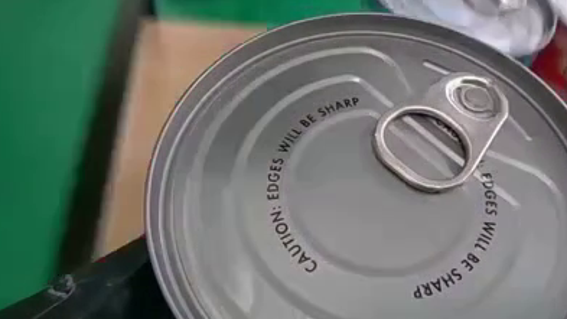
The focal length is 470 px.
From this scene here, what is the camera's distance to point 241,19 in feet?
1.615

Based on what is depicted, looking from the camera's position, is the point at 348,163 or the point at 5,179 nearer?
the point at 348,163

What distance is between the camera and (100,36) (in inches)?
17.99

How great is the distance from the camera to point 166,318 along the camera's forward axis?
89 millimetres

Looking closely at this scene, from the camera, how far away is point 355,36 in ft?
0.324

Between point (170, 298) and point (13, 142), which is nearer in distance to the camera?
point (170, 298)

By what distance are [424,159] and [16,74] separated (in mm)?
425

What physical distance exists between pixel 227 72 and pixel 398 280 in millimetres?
51

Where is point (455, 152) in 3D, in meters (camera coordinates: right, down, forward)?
(0.032, -0.001, 0.085)

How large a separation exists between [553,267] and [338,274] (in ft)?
0.125

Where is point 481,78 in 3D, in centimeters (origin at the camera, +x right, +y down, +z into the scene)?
(4.0, -1.6, 9.2)

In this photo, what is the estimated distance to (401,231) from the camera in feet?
0.262

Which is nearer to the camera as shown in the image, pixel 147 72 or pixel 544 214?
pixel 544 214

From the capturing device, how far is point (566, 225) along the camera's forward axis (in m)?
0.080

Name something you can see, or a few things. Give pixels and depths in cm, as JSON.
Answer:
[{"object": "silver-topped tin", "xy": [378, 207], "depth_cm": 8.2}]

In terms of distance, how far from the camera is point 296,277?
7.8 cm

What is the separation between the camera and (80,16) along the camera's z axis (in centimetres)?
47.1
